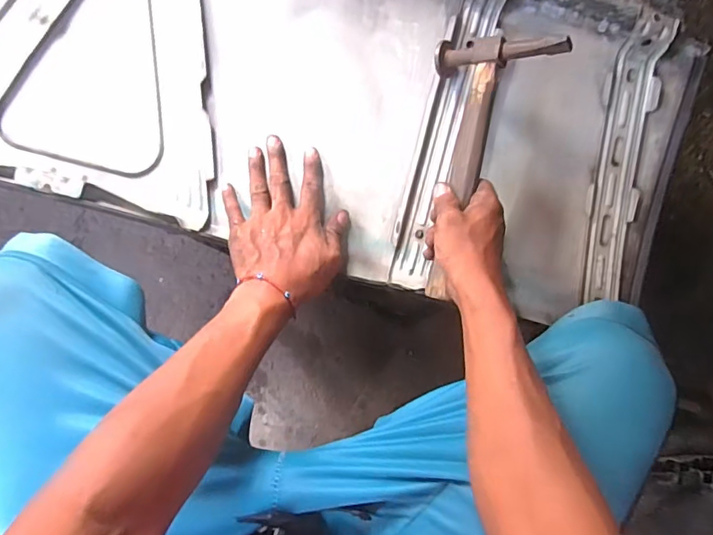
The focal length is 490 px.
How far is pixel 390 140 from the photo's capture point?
0.567 meters

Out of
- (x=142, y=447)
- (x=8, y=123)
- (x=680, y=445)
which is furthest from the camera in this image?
(x=680, y=445)

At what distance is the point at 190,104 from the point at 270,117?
91 mm

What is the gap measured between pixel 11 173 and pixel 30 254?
0.123 meters

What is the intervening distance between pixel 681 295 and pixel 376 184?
0.561 m

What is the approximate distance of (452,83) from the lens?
0.577 metres

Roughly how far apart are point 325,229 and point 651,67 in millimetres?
432

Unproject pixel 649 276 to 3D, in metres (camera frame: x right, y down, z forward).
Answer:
(0.478, 0.015, 0.797)

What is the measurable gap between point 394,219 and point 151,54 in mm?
335

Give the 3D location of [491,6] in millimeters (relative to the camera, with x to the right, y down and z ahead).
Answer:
(157, -304, 569)

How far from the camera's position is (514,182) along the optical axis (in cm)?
58.2

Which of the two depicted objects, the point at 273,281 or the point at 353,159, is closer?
the point at 273,281

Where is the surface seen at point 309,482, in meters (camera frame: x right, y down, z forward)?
(-0.041, 0.186, 0.423)

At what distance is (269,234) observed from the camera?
50.6 cm

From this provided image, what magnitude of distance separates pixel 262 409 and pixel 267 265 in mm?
320

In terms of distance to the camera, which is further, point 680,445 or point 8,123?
point 680,445

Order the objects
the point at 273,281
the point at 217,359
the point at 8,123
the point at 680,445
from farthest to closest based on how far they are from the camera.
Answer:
the point at 680,445 > the point at 8,123 > the point at 273,281 > the point at 217,359

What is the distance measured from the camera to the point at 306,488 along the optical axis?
0.420 metres

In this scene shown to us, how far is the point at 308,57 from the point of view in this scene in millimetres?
570

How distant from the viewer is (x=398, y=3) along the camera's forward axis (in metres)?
0.580

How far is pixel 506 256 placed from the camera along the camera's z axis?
59.0cm

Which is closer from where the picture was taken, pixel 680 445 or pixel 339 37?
pixel 339 37

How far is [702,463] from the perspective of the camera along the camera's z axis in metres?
0.772
